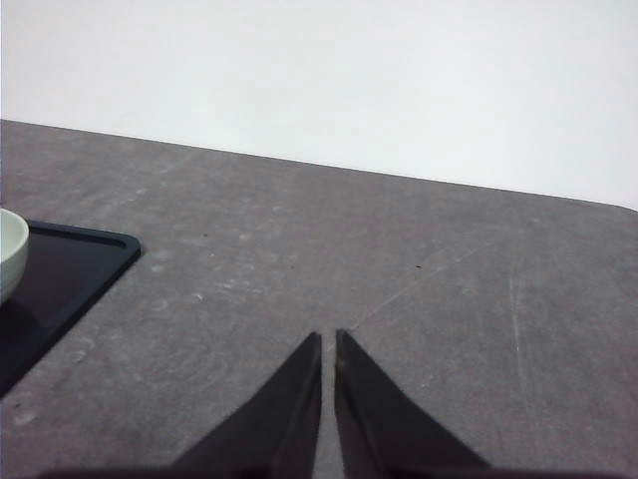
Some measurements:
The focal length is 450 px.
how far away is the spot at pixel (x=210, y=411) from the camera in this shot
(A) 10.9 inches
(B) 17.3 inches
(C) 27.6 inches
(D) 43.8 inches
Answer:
(A) 10.9 inches
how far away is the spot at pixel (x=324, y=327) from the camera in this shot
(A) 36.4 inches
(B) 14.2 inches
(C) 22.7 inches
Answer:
(B) 14.2 inches
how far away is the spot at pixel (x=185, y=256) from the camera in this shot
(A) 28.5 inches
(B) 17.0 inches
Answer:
(B) 17.0 inches
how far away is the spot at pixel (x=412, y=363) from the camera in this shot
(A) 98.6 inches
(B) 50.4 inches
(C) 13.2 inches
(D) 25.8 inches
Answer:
(C) 13.2 inches
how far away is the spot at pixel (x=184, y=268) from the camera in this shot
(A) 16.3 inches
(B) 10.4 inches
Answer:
(A) 16.3 inches
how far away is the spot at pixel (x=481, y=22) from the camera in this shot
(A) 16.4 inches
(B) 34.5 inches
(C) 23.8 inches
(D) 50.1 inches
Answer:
(C) 23.8 inches
